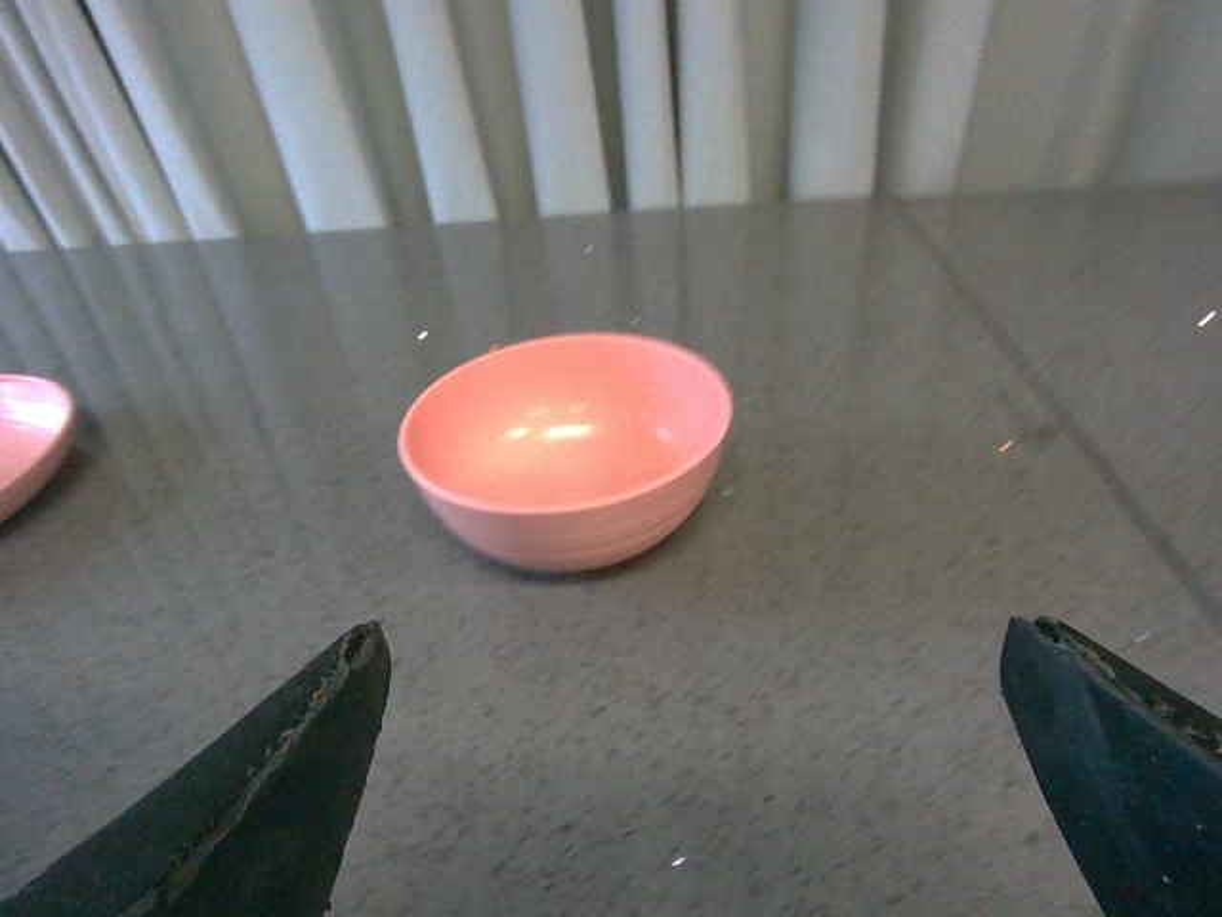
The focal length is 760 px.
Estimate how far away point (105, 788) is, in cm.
25.3
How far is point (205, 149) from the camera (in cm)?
70.8
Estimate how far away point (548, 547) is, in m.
0.278
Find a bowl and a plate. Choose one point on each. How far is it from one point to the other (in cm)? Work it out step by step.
Bowl: pixel (568, 449), depth ≈ 38.0 cm
Plate: pixel (23, 438), depth ≈ 43.7 cm
Offset in the image plane ≈ 31.9 cm
Depth offset = 43.7 - 38.0 = 5.7 cm
Total distance = sqrt(offset in the image plane^2 + depth offset^2) = sqrt(31.9^2 + 5.7^2) = 32.4 cm
